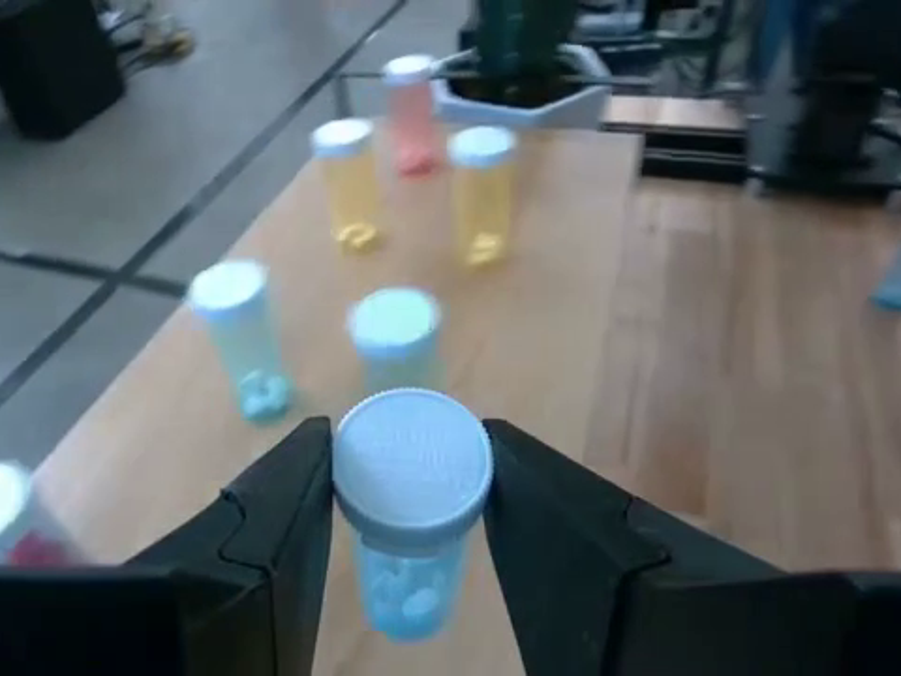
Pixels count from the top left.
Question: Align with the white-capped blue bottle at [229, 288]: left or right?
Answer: Left

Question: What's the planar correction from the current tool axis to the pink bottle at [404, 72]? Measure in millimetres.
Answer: 12 millimetres right / 81 millimetres up

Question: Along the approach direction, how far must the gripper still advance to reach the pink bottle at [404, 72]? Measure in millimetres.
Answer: 259 millimetres

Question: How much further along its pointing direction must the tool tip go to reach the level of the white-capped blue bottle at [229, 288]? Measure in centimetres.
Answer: 10.1 centimetres

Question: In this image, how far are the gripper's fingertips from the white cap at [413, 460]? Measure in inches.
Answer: 0.6 inches

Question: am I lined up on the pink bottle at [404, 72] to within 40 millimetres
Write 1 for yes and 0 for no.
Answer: 0

